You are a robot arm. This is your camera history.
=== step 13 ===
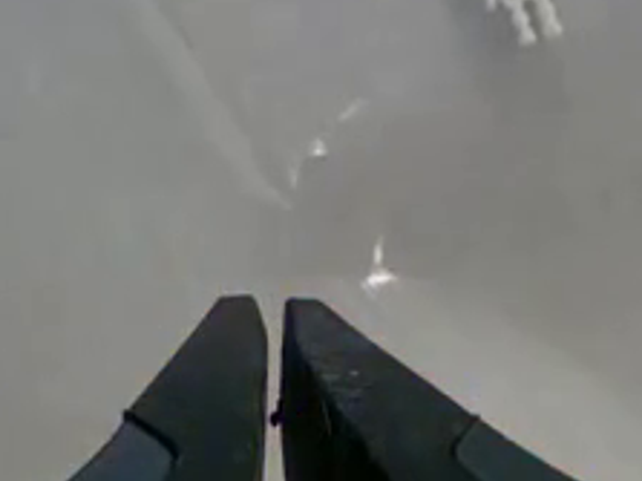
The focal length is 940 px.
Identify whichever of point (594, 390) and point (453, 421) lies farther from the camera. point (594, 390)
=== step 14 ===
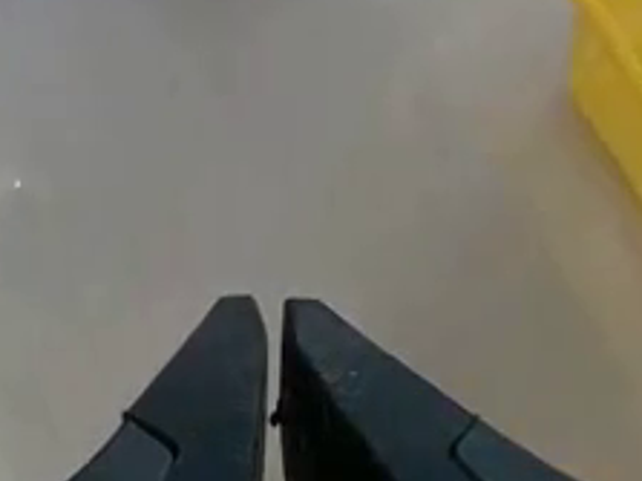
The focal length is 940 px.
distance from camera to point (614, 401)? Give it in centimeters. 26.4
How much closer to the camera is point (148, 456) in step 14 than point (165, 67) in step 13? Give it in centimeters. 18.0
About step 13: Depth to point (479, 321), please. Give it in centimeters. 24.4
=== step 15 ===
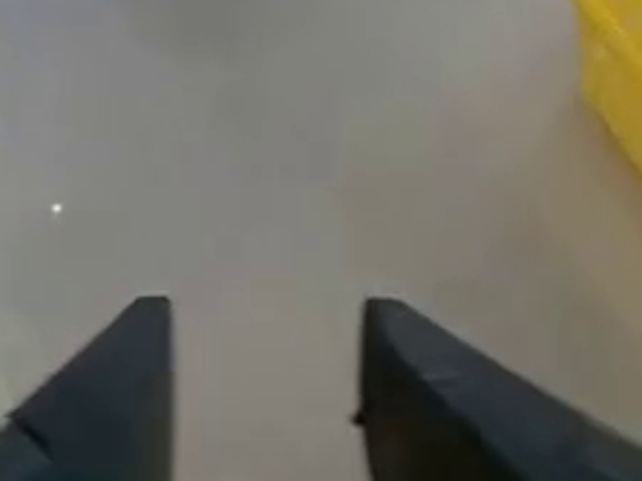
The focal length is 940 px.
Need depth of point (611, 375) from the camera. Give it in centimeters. 26.2
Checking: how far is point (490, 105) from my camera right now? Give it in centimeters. 28.2
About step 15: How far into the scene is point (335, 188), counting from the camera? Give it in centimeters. 27.6
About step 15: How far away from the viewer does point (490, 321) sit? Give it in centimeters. 26.6
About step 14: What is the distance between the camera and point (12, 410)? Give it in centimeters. 25.3
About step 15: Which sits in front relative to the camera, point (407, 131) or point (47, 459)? point (47, 459)
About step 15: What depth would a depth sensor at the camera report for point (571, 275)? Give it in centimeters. 26.9
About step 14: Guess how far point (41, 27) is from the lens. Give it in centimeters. 28.4
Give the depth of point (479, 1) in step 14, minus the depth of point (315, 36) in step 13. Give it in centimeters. 5.1
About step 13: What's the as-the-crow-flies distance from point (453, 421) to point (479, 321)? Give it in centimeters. 16.8
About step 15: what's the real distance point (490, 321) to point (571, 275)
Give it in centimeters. 2.6
